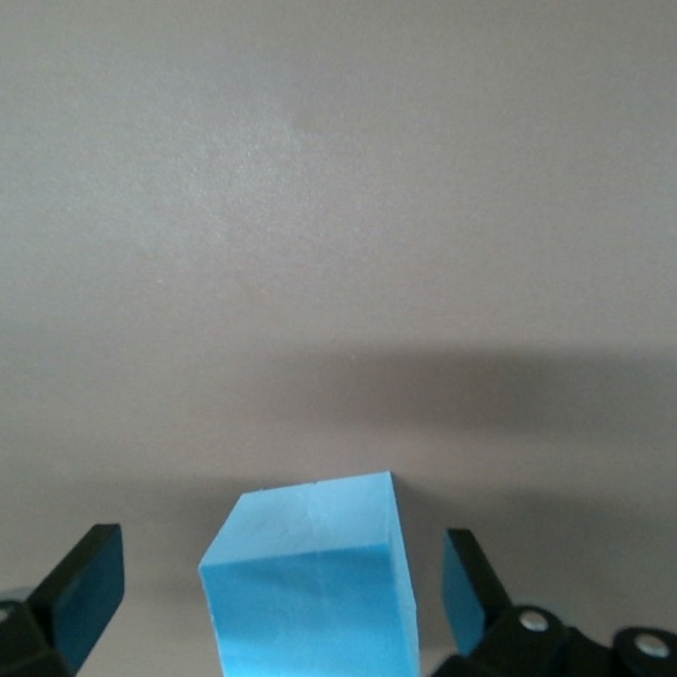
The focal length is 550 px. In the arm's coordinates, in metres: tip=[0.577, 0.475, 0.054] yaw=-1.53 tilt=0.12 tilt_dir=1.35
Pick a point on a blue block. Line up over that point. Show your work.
Blue block: at (306, 578)
Where the gripper would land: (295, 520)
Offset right in the picture ≈ 0.006 m
Offset up in the picture ≈ -0.011 m
Picture right, in the arm's axes = (cos(yaw), sin(yaw)) = (cos(-1.53), sin(-1.53)) = (0.041, -0.999)
Picture up, in the arm's axes = (-sin(yaw), cos(yaw)) = (0.999, 0.041)
Move = offset right × picture right + offset up × picture up = 0.006 × (0.041, -0.999) + (-0.011) × (0.999, 0.041) = (-0.011, -0.006) m
Goal = tip + move = (0.577, 0.475) + (-0.011, -0.006) = (0.566, 0.469) m
Length of the move = √((-0.011)² + (-0.006)²) = 0.013 m
Already lined up (within 0.02 m)? 0.013 < 0.02, so yes
